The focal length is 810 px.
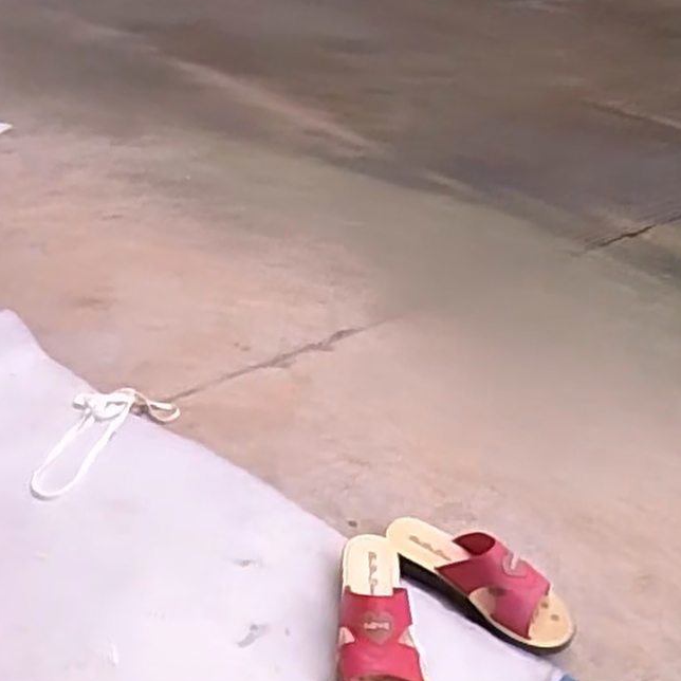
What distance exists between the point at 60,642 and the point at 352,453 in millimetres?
463

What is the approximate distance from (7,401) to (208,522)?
15.64 inches

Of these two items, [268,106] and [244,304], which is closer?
[244,304]

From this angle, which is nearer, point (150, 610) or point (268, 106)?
point (150, 610)

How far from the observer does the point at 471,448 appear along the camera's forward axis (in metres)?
1.196

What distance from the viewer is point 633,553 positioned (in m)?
1.029

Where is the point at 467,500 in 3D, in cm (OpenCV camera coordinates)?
(16.8, 21.1, 108.6)

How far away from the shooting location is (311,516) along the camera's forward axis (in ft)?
3.379

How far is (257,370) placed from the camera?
132.1cm

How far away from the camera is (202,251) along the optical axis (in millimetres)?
1686

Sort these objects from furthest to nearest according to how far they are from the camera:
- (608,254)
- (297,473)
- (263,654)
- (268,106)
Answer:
(268,106) > (608,254) > (297,473) > (263,654)

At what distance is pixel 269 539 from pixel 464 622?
24.7 cm

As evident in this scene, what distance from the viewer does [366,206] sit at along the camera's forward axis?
1938mm

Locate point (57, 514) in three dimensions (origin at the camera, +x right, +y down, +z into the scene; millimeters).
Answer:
(-355, 218, 1023)

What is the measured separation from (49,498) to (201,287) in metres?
0.594

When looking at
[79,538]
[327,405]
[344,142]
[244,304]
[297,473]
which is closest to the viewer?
[79,538]

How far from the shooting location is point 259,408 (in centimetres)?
123.9

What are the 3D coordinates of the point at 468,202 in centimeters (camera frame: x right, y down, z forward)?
(32.2, -34.7, 203.9)

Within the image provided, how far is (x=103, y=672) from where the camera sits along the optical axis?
837 millimetres

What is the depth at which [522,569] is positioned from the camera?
2.998ft

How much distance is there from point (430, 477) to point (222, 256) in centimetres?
75.7

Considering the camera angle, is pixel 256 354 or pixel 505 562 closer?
pixel 505 562

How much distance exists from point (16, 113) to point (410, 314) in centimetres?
171.4
